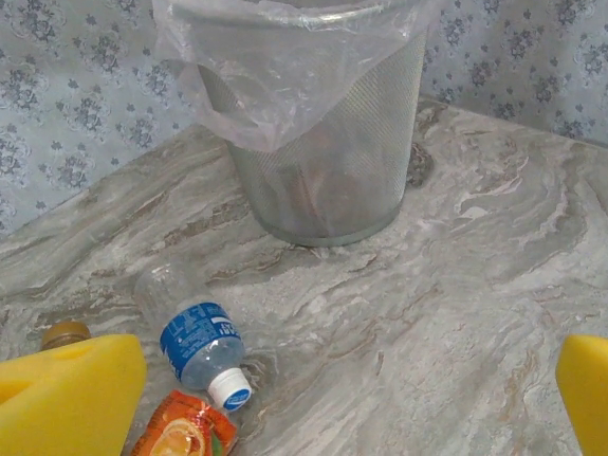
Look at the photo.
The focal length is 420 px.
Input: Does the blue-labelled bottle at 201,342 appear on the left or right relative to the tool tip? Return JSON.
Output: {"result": "left"}
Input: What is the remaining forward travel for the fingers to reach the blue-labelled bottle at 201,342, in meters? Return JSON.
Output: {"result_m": 0.195}
